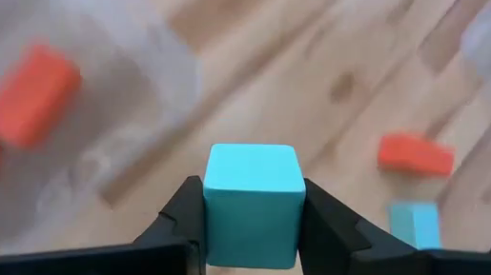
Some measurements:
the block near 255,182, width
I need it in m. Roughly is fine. 0.03
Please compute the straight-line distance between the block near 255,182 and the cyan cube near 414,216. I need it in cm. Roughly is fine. 25
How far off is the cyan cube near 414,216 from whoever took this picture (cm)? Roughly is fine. 28
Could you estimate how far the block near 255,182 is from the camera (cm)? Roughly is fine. 9
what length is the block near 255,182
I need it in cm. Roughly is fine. 4
